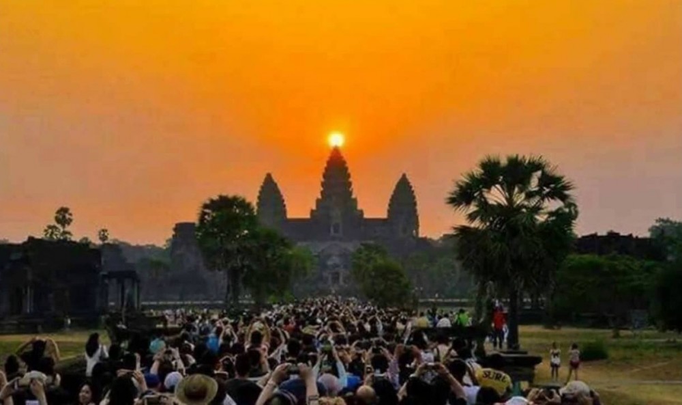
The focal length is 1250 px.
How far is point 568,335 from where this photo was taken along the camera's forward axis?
58.9m

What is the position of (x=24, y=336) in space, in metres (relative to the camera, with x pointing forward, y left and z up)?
(64.62, 16.42, -6.93)

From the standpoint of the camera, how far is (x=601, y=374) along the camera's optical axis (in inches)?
1353

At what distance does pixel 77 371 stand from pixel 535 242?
2101 centimetres

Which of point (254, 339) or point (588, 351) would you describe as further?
point (588, 351)

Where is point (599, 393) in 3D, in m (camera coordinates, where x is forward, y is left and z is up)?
(27.67, -5.74, -4.24)

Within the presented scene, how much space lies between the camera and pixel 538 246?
3412cm

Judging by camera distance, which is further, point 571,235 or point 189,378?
point 571,235

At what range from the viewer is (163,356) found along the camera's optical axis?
1312cm

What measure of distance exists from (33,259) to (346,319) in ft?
165

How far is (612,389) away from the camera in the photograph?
28.8 m

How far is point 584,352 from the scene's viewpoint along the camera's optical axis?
4031 cm

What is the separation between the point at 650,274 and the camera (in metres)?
69.6

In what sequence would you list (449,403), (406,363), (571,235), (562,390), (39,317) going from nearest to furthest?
1. (562,390)
2. (449,403)
3. (406,363)
4. (571,235)
5. (39,317)

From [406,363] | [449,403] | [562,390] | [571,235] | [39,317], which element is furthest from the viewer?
[39,317]

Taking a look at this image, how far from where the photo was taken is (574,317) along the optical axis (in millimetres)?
72500

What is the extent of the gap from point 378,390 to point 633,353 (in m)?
34.8

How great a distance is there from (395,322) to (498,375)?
21627 millimetres

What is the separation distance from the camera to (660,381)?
3141cm

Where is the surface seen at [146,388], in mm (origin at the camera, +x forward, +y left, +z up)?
(10273, 1604, -1528)

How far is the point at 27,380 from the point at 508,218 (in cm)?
2604

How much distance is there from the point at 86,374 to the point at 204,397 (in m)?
4.48
